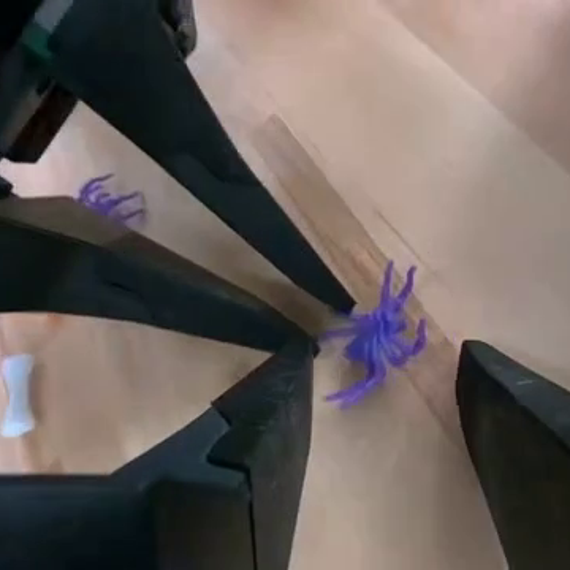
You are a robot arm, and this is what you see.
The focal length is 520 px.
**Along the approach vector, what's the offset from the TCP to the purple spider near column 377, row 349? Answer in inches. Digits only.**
0.4

